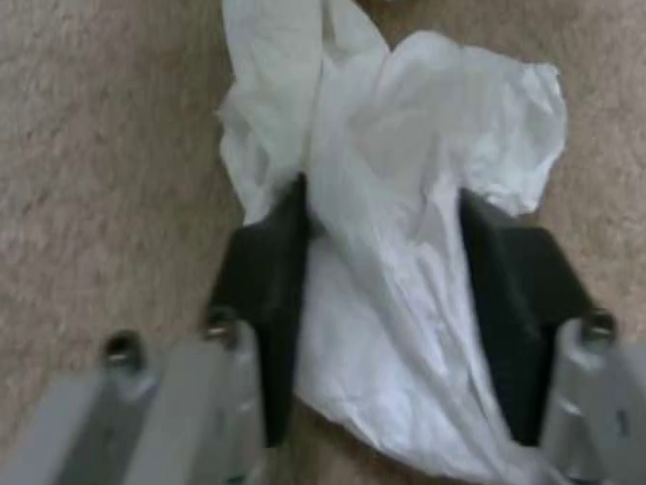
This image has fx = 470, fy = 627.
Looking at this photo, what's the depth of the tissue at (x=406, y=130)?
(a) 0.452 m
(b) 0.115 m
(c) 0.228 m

(b) 0.115 m

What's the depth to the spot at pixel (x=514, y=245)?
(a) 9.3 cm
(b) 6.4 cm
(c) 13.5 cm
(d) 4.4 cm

(a) 9.3 cm

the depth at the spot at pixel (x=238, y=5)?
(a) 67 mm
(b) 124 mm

(b) 124 mm

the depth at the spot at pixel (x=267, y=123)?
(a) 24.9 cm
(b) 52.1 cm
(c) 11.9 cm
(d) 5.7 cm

(c) 11.9 cm

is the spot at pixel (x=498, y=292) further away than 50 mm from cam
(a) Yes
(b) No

(a) Yes

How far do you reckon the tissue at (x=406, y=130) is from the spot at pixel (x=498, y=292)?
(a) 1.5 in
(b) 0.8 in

(a) 1.5 in

